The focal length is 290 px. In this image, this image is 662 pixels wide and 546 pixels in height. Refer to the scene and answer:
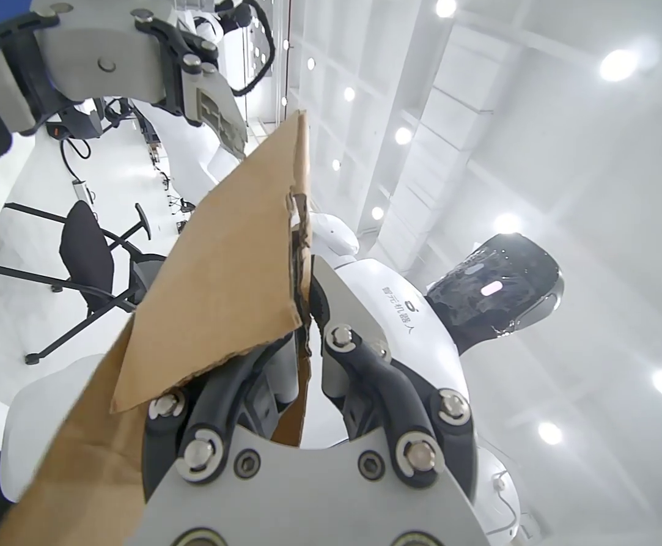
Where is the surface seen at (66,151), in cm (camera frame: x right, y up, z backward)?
(-205.6, 94.1, -200.2)

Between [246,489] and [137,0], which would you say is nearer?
[246,489]

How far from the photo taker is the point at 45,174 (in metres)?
1.658

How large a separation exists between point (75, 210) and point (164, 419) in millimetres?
1612

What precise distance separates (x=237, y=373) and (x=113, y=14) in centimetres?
18.4

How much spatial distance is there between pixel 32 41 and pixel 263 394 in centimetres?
18.2

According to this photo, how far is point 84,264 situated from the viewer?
1138 mm

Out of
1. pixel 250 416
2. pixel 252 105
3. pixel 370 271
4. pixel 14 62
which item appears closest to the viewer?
pixel 250 416

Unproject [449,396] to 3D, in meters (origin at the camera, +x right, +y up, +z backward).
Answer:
(0.031, -0.032, -0.078)

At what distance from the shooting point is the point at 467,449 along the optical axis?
7.1 cm

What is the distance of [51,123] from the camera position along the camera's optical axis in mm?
1709

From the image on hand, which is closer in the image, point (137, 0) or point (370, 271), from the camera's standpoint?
point (137, 0)

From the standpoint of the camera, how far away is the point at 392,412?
6.9 centimetres

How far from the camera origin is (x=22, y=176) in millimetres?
1393

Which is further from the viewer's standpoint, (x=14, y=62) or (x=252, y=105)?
(x=252, y=105)

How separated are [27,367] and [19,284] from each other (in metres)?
0.404

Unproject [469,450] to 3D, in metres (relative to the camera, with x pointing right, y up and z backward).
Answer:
(0.032, -0.042, -0.070)

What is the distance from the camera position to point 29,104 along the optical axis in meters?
0.120

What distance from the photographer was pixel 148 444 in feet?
0.210

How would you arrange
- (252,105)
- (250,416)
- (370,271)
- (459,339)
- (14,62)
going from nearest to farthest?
(250,416) → (14,62) → (370,271) → (459,339) → (252,105)

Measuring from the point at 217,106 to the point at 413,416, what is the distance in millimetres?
155

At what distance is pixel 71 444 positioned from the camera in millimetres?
74

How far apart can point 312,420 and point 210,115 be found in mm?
354
